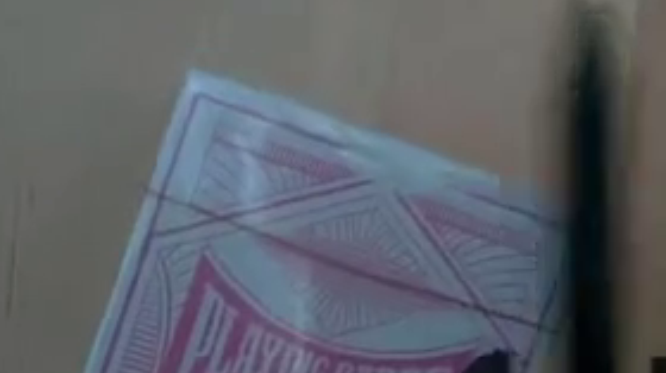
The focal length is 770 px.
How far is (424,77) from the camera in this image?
0.14 m

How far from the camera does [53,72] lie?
0.14 m

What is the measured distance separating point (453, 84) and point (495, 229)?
2.6cm

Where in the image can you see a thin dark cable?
(586,231)

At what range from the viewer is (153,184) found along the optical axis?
138mm

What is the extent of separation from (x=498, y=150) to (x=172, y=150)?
0.180 feet

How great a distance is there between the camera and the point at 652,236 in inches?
5.09

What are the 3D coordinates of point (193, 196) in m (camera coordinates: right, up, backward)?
(-0.022, -0.002, -0.138)

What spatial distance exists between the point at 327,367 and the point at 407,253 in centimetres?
2.4

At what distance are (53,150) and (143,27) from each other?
2.5 cm

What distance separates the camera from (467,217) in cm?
13.3

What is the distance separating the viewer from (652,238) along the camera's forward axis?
129 mm

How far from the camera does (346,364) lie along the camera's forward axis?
133 mm

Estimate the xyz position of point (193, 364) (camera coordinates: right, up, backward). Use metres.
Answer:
(-0.023, -0.030, -0.136)

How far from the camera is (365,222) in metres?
0.14
